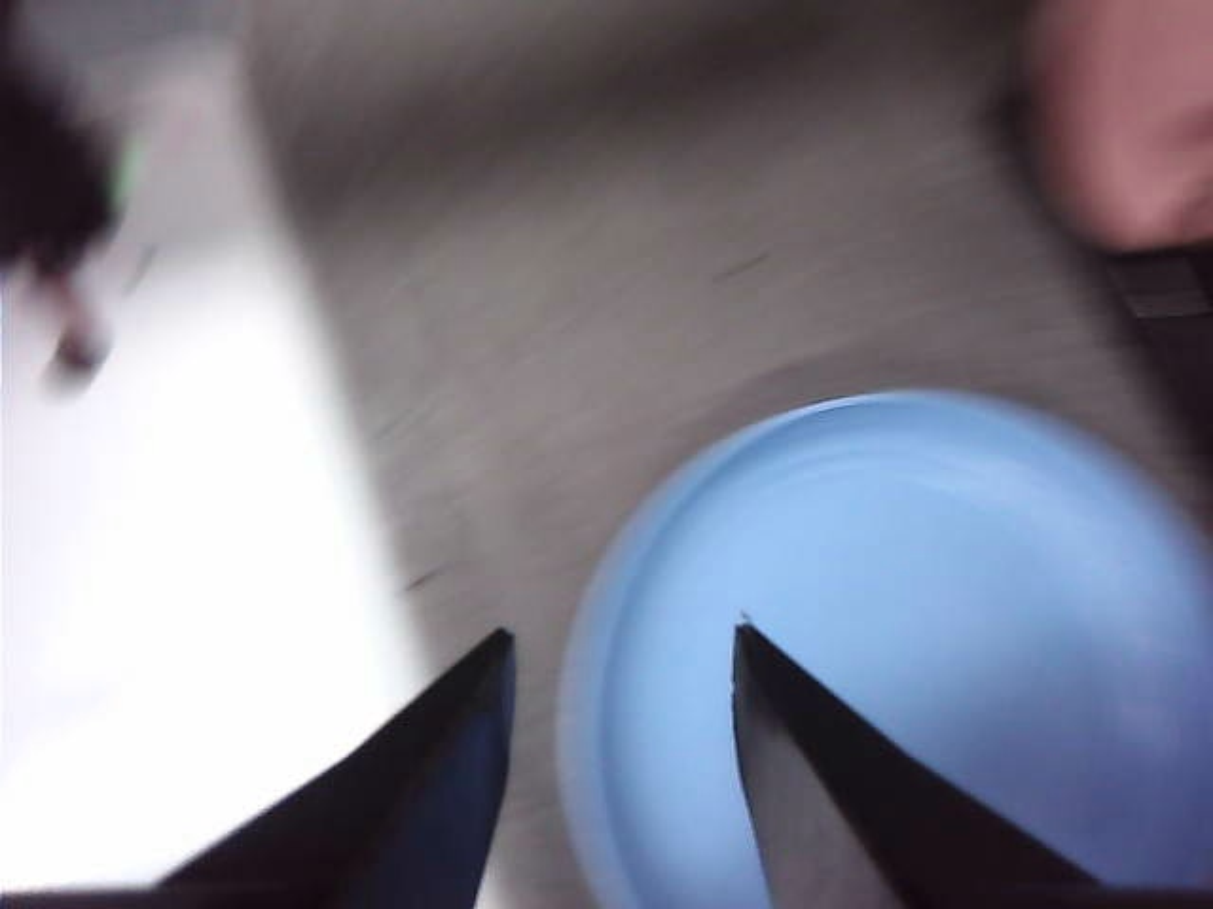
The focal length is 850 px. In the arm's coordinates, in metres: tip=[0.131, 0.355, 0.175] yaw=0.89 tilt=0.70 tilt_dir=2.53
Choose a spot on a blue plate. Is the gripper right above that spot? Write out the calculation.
Blue plate: at (958, 559)
Spot straight below the gripper: (645, 698)
Gap right in the image ≈ 0.099 m
Gap up in the image ≈ 0.044 m
Image right, in the arm's axes = (cos(yaw), sin(yaw)) = (cos(0.89), sin(0.89)) = (0.629, 0.777)
Image up, in the arm's axes = (-sin(yaw), cos(yaw)) = (-0.777, 0.629)
Move = gap right * image right + gap up * image up = 0.099 * (0.629, 0.777) + 0.044 * (-0.777, 0.629) = (0.028, 0.105) m
Target = tip + move = (0.131, 0.355) + (0.028, 0.105) = (0.159, 0.460) m
Distance to move = sqrt(0.028^2 + 0.105^2) = 0.109 m
Lined up (within 0.02 m)? 0.109 >= 0.02, so no
